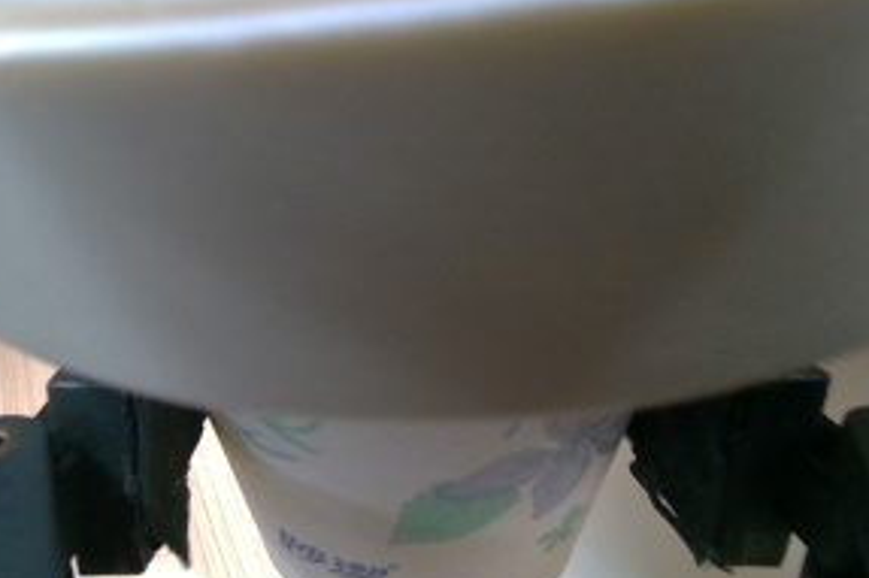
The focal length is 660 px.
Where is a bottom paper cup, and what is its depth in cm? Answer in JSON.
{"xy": [422, 531], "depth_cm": 7.2}
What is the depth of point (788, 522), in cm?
7.1
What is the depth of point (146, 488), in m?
0.071
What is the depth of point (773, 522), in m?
0.073
